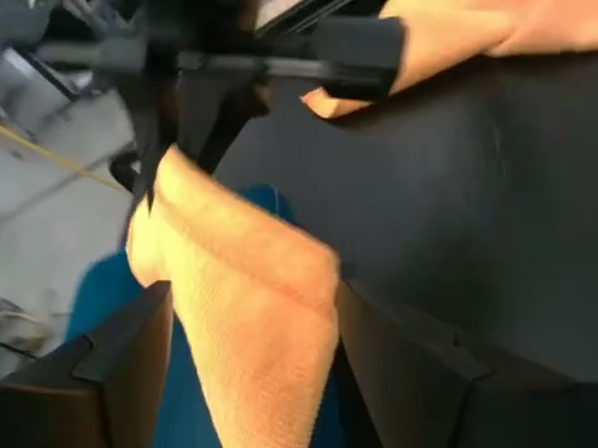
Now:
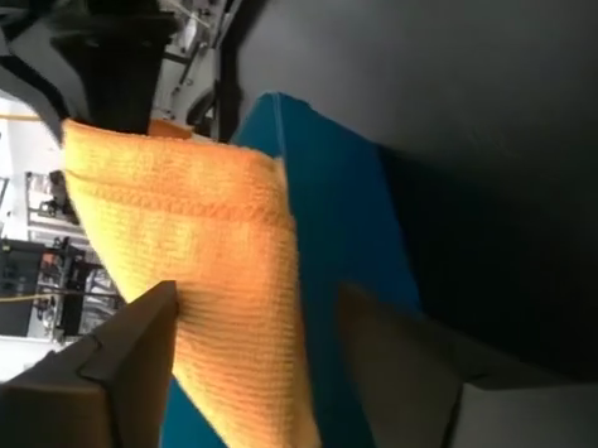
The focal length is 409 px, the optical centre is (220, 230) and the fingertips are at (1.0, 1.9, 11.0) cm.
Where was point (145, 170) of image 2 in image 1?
[236, 232]
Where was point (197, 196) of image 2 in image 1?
[276, 272]
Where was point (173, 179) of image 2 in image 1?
[258, 250]
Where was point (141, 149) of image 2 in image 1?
[239, 212]
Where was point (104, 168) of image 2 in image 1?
[198, 212]
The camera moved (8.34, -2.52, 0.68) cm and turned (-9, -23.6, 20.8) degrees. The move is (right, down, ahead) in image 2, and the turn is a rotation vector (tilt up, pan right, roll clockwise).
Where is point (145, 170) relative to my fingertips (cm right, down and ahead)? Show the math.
Same point in image 1: (236, 232)
Lens distortion: small
Corrected for the turn = (236, 232) rotated by (9, 23.6, -20.8) degrees = (403, 125)
Disparity in x = 403 - 145 = 258 px
Pixels from centre = 403 - 220 = 183 px
Depth = (focal length × move right - pixels from centre × move ahead) / disparity = (409 × 8.34 - 183 × 0.68) / 258 = (3411.06 - 124.44) / 258 = 3286.62 / 258 = 12.7 cm
Right of the camera = (x - centre x) × depth / focal length = (145 - 220) × 12.7 / 409 = -2.3 cm
Down from the camera = (y - centre y) × depth / focal length = (170 - 230) × 12.7 / 409 = -1.9 cm
From the fingertips = (right, down, depth) - fingertips = (-2.3, -1.9, 12.7) - (1.0, 1.9, 11.0) = (-3.3, -3.8, 1.7) cm
Between the fingers? no
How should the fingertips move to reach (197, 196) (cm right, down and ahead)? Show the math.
Same point in image 1: (276, 272)
Lens distortion: small
Corrected for the turn = (276, 272) rotated by (9, 23.6, -20.8) degrees = (467, 149)
Disparity in x = 467 - 197 = 270 px
Pixels from centre = 467 - 220 = 247 px
Depth = (focal length × move right - pixels from centre × move ahead) / disparity = (409 × 8.34 - 247 × 0.68) / 270 = (3411.06 - 167.96) / 270 = 3243.1 / 270 = 12.0 cm
Right of the camera = (x - centre x) × depth / focal length = (197 - 220) × 12.0 / 409 = -0.7 cm
Down from the camera = (y - centre y) × depth / focal length = (196 - 230) × 12.0 / 409 = -1.0 cm
From the fingertips = (right, down, depth) - fingertips = (-0.7, -1.0, 12.0) - (1.0, 1.9, 11.0) = (-1.7, -2.9, 1.0) cm
Between the fingers? no
